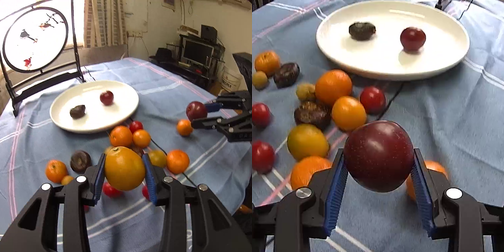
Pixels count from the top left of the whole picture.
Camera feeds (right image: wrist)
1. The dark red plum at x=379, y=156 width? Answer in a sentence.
From the image, the width of the dark red plum at x=379, y=156 is estimated at 1.5 inches.
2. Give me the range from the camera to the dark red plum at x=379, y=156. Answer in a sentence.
The camera is separated from the dark red plum at x=379, y=156 by 3.9 inches.
